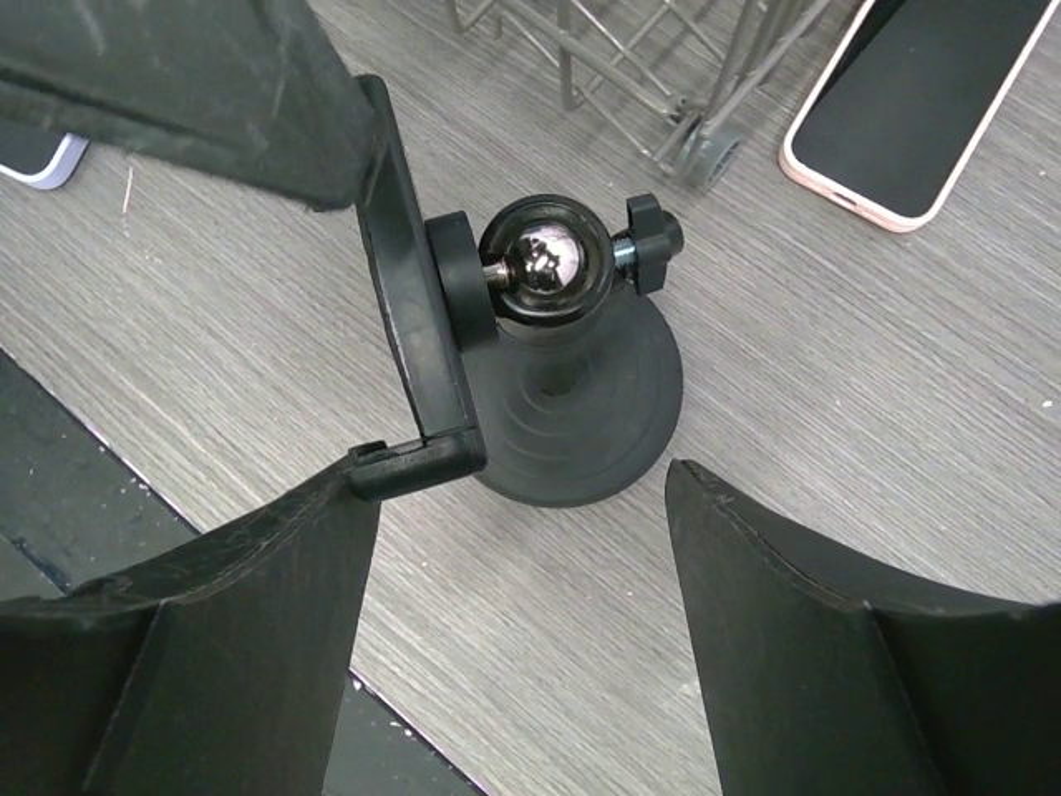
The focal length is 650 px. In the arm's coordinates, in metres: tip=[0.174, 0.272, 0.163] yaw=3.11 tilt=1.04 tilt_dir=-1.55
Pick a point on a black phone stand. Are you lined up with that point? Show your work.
Black phone stand: at (581, 415)
Where the gripper would land if it went straight down: (552, 489)
Gap right in the image ≈ 0.012 m
Gap up in the image ≈ 0.031 m
Image right, in the arm's axes = (cos(yaw), sin(yaw)) = (cos(3.11), sin(3.11)) = (-1.000, 0.032)
Image up, in the arm's axes = (-sin(yaw), cos(yaw)) = (-0.032, -1.000)
Move = gap right * image right + gap up * image up = 0.012 * (-1.000, 0.032) + 0.031 * (-0.032, -1.000) = (-0.013, -0.031) m
Target = tip + move = (0.174, 0.272) + (-0.013, -0.031) = (0.161, 0.241) m
Length of the move = sqrt((-0.013)^2 + (-0.031)^2) = 0.034 m
Lined up (within 0.02 m)? 0.034 >= 0.02, so no
